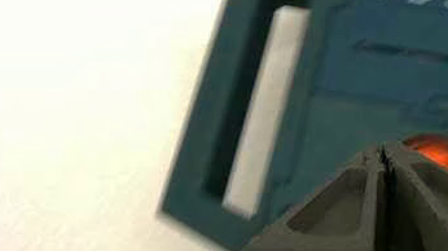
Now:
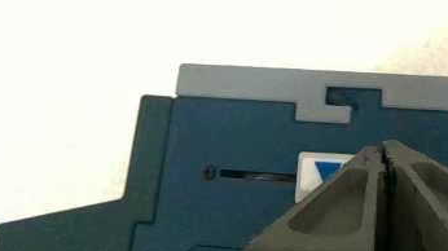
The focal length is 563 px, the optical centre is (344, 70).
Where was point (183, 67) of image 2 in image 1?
out of view
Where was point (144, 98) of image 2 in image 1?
out of view
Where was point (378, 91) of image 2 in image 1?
out of view
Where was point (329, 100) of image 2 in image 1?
out of view
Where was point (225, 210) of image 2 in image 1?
out of view
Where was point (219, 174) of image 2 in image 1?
out of view
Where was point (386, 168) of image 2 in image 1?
on the gripper
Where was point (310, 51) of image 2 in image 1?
out of view
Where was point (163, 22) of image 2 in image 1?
out of view
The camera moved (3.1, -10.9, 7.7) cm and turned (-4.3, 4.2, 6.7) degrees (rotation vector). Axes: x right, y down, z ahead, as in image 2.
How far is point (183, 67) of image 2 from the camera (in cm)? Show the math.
Same point in image 1: out of view, so can't triangulate
Estimated depth ≈ 17.0 cm
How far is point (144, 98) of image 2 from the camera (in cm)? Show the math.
Same point in image 1: out of view, so can't triangulate
Estimated depth ≈ 16.8 cm
